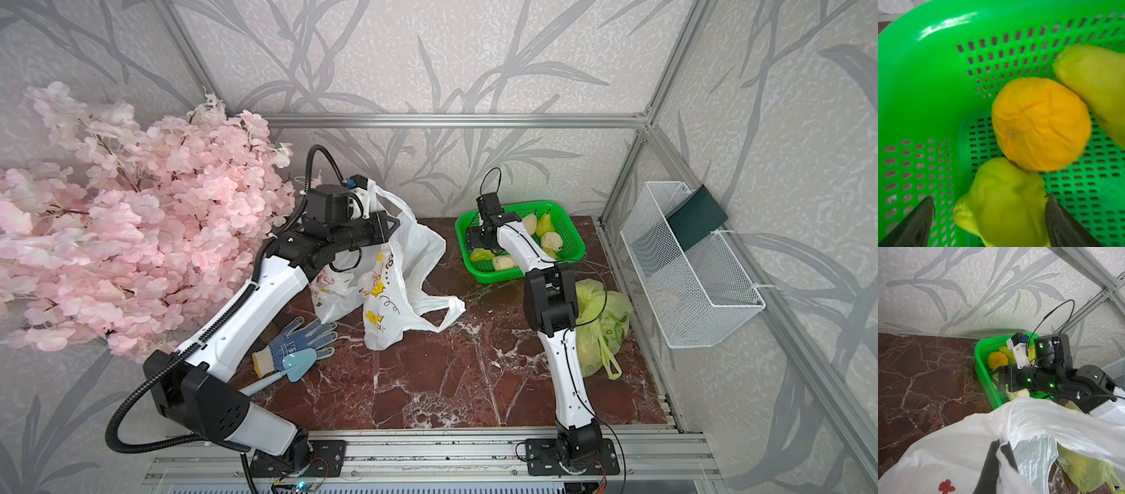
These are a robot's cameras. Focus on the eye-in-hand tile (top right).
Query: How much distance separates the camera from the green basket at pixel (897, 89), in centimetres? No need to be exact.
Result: 9 cm or so.
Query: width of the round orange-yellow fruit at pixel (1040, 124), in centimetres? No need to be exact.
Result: Roughly 7 cm.
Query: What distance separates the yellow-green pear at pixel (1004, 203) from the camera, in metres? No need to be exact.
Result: I'd estimate 0.09 m.
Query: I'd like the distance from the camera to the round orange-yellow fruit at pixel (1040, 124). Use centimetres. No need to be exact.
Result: Approximately 9 cm.
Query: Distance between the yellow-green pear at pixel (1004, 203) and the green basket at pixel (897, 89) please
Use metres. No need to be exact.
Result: ~0.09 m
